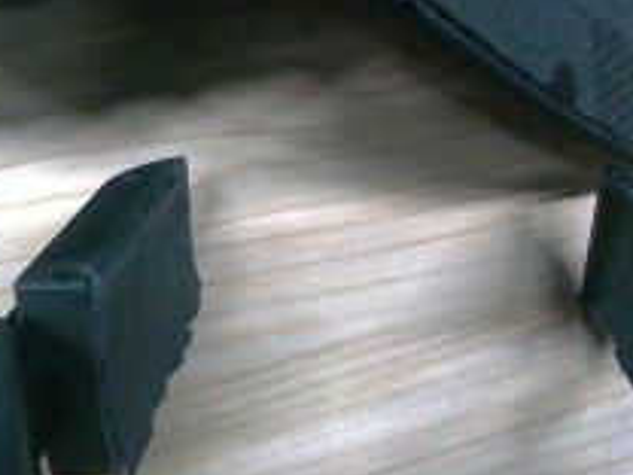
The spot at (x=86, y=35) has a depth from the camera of 12.7 centimetres.
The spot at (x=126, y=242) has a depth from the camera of 7.5 centimetres.
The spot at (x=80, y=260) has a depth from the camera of 7.1 centimetres.
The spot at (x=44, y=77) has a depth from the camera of 12.4 centimetres.
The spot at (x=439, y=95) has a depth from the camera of 13.1 centimetres.
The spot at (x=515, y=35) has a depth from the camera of 7.9 centimetres.
